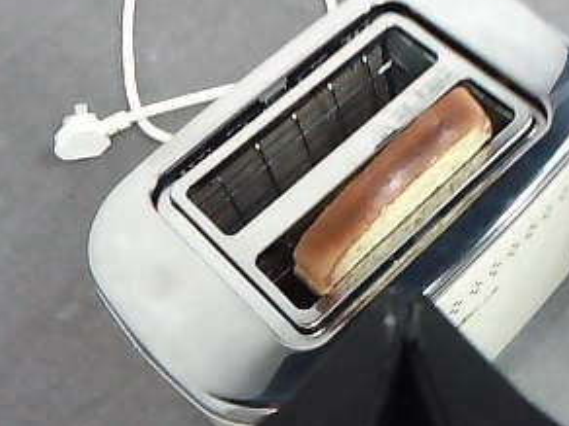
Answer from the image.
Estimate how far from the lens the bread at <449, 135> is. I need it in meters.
0.383 m
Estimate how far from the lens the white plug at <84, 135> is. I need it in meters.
0.643 m
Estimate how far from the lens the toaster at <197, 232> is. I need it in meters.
0.405 m
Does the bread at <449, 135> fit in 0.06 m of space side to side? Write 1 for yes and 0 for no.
1
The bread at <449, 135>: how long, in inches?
4.2 in
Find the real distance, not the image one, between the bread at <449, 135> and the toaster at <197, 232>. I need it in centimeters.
12.4 cm
